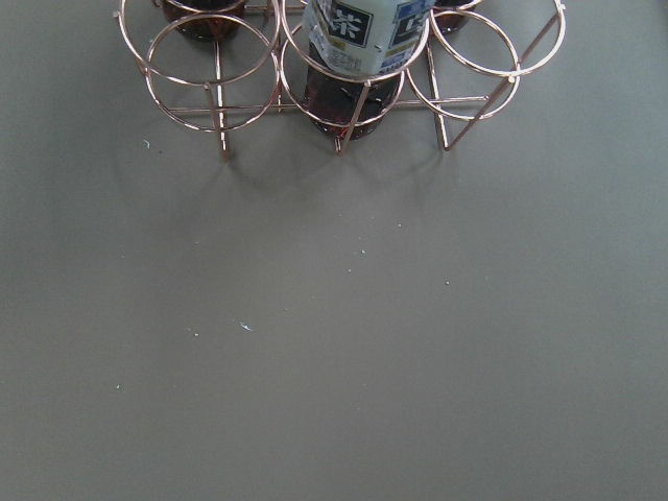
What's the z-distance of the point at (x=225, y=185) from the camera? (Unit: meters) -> ~0.371 m
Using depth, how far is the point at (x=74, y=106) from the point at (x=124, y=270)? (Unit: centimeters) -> ~13.3 cm
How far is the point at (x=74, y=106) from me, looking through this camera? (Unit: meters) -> ~0.367 m
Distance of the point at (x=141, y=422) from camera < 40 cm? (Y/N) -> Y
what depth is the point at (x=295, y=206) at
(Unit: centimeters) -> ~37.6 cm
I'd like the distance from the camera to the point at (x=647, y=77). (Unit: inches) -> ~17.3 in
